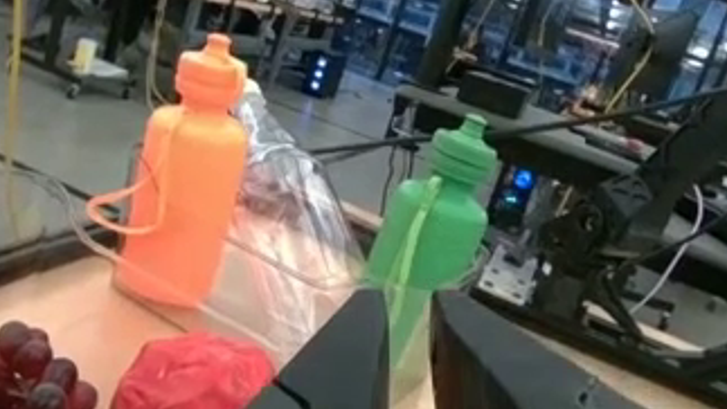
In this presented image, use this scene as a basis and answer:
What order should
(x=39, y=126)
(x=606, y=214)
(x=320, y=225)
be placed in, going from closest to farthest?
1. (x=320, y=225)
2. (x=606, y=214)
3. (x=39, y=126)

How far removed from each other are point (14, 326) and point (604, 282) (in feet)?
1.859

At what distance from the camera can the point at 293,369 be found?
78mm

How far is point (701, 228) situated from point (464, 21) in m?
0.508

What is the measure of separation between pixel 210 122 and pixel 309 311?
5.78 inches

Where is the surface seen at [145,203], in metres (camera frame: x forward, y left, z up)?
(0.507, 0.153, 0.001)

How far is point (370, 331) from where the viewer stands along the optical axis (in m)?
0.090

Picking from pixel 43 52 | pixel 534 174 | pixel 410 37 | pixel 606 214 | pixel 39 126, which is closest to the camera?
pixel 606 214

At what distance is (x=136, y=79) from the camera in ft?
14.631

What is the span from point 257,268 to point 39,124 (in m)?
3.362

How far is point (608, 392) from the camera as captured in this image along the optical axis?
7.4 cm

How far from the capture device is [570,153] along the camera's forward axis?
1.080 meters

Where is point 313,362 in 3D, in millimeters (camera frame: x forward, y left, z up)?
(80, 5, -17)

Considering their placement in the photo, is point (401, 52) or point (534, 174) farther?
point (401, 52)

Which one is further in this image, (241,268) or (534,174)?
(534,174)

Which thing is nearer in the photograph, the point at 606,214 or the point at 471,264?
the point at 471,264

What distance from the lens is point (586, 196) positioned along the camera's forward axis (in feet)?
2.387

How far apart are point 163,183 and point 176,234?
3.9 centimetres

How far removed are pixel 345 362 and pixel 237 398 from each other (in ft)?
0.807

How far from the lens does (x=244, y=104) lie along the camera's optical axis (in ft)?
2.079

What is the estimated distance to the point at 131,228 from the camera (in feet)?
1.666

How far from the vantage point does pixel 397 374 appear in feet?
1.770

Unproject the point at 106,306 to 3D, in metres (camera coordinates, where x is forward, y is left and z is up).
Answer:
(0.512, 0.182, -0.072)
